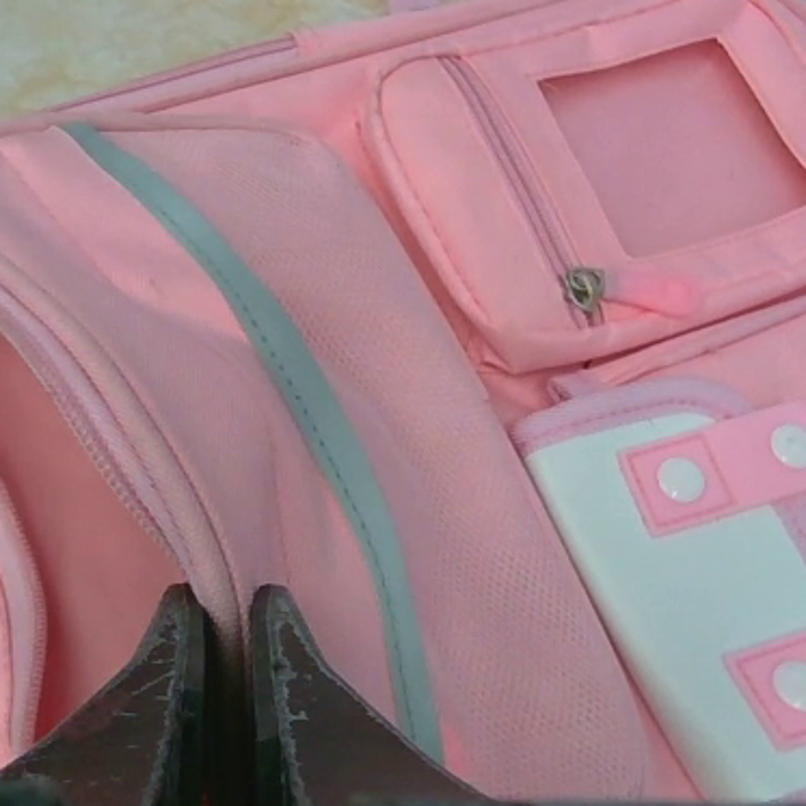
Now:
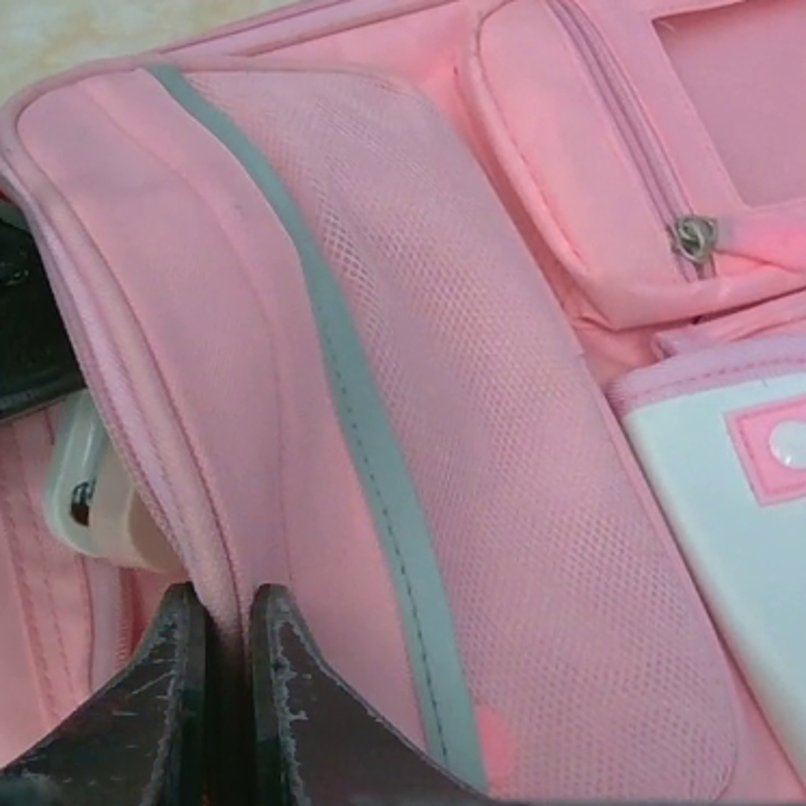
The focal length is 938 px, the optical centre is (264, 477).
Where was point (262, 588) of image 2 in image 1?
on the gripper
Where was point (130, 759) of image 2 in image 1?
on the gripper
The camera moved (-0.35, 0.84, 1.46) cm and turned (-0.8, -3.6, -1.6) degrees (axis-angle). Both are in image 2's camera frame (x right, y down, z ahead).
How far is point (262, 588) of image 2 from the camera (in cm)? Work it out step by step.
Match in image 1: it moves with the camera, so can't triangulate
Depth by eye ≈ 14.2 cm
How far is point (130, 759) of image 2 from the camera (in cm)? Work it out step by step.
Match in image 1: it moves with the camera, so can't triangulate
Depth by eye ≈ 8.2 cm
